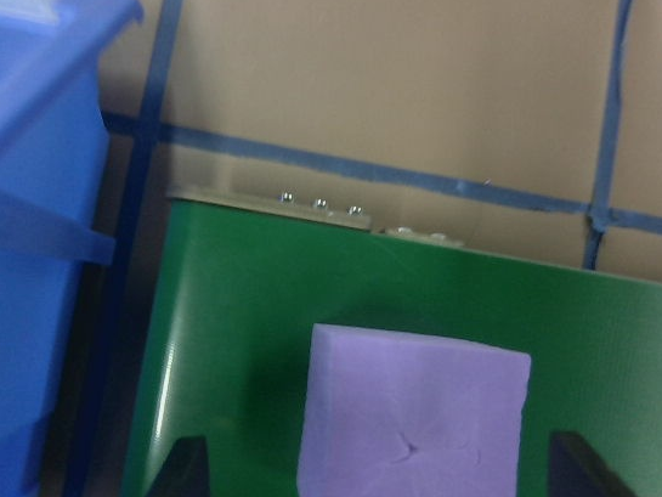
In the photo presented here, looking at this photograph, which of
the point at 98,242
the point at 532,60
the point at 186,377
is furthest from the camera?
the point at 532,60

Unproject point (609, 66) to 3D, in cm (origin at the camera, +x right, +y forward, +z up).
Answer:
(15.4, 31.0, 10.1)

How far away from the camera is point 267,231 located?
21.6 cm

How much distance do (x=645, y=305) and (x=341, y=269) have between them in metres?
0.128

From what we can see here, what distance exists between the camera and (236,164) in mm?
286

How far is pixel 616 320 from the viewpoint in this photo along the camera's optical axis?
9.07 inches

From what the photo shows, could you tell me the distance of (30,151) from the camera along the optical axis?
18.1 cm

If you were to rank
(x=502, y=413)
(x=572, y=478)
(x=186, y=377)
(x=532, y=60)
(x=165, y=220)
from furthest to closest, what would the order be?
(x=532, y=60) → (x=165, y=220) → (x=186, y=377) → (x=502, y=413) → (x=572, y=478)

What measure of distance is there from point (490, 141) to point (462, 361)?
0.165m

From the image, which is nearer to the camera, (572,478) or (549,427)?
(572,478)

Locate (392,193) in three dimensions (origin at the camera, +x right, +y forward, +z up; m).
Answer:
(0.032, 0.293, 0.029)

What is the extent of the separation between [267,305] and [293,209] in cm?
3.8

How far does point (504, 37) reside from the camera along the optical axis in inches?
12.03

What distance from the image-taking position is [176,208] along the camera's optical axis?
0.216 m

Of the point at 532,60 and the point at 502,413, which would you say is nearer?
the point at 502,413

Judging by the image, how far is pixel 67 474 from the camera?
26.4 centimetres

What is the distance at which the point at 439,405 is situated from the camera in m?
0.166

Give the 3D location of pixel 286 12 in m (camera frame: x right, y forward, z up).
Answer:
(-0.024, 0.295, 0.124)

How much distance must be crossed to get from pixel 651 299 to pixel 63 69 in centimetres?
23.9

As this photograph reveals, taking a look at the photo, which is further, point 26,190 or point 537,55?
point 537,55

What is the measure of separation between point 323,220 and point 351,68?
0.377 ft

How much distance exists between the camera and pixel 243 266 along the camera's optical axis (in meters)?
0.214

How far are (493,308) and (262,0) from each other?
197mm
